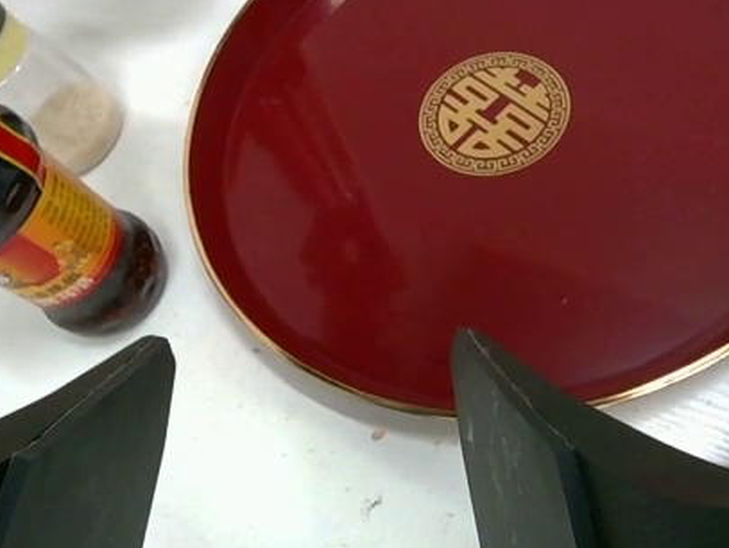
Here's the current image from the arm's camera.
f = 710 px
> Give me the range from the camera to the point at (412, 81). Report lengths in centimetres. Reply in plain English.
Along the camera's viewing axis, the point at (412, 81) is 35.6 centimetres out.
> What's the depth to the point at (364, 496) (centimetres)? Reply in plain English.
The point at (364, 496) is at a depth of 28.2 centimetres.
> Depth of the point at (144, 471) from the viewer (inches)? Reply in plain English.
Looking through the camera, the point at (144, 471) is about 5.0 inches away.
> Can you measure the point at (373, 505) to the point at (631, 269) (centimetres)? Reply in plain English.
The real-world distance between the point at (373, 505) and the point at (631, 269) is approximately 13.9 centimetres.
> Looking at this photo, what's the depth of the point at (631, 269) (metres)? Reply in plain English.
The point at (631, 269) is at a depth of 0.284 metres.
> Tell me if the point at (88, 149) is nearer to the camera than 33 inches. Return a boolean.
true
